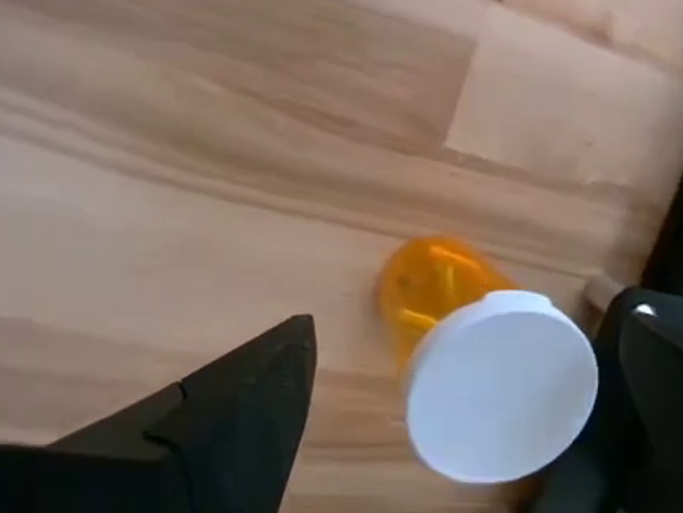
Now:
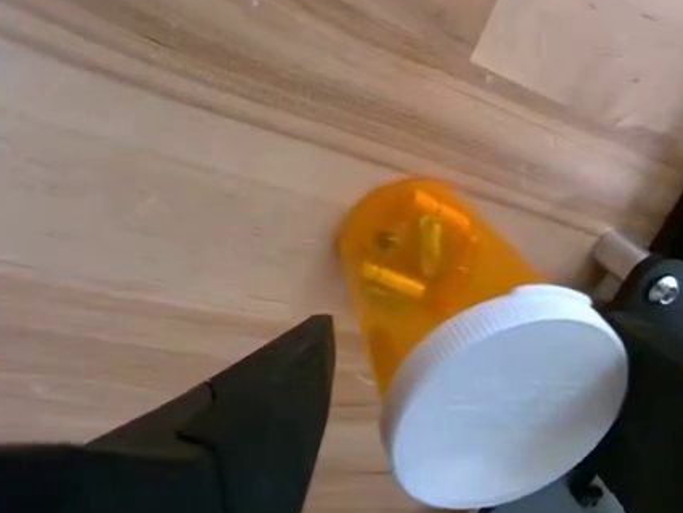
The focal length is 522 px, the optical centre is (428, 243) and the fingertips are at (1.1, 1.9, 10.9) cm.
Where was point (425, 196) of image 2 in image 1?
[438, 248]
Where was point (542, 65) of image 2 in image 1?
[504, 143]
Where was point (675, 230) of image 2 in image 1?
[655, 268]
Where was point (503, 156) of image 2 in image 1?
[492, 218]
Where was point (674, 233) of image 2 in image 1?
[655, 271]
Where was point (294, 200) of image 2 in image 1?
[332, 268]
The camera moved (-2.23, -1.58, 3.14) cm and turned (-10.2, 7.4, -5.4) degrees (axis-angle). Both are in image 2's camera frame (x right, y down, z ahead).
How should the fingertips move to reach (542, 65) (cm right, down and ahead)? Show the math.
In image 1: (504, 143)
Lens distortion: small
Corrected for the turn = (504, 143) rotated by (10.2, -7.4, 5.4) degrees = (452, 49)
Disparity in x = 452 - 542 = -90 px
Pixels from centre = 452 - 428 = 24 px
Depth = (focal length × move right - pixels from centre × move ahead) / disparity = (522 × (-2.23) - 24 × 3.14) / (-90) = (-1164.06 - 75.36) / (-90) = -1239.42 / (-90) = 13.8 cm
Right of the camera = (x - centre x) × depth / focal length = (542 - 428) × 13.8 / 522 = 3.0 cm
Down from the camera = (y - centre y) × depth / focal length = (65 - 243) × 13.8 / 522 = -4.7 cm
From the fingertips = (right, down, depth) - fingertips = (3.0, -4.7, 13.8) - (1.1, 1.9, 10.9) = (1.9, -6.6, 2.9) cm
Between the fingers? no
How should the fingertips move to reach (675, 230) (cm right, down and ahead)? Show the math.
In image 1: (655, 268)
Lens distortion: small
Corrected for the turn = (655, 268) rotated by (10.2, -7.4, 5.4) degrees = (580, 193)
Disparity in x = 580 - 675 = -95 px
Pixels from centre = 580 - 428 = 152 px
Depth = (focal length × move right - pixels from centre × move ahead) / disparity = (522 × (-2.23) - 152 × 3.14) / (-95) = (-1164.06 - 477.28) / (-95) = -1641.34 / (-95) = 17.3 cm
Right of the camera = (x - centre x) × depth / focal length = (675 - 428) × 17.3 / 522 = 8.2 cm
Down from the camera = (y - centre y) × depth / focal length = (230 - 243) × 17.3 / 522 = -0.4 cm
From the fingertips = (right, down, depth) - fingertips = (8.2, -0.4, 17.3) - (1.1, 1.9, 10.9) = (7.1, -2.3, 6.4) cm
Between the fingers? no
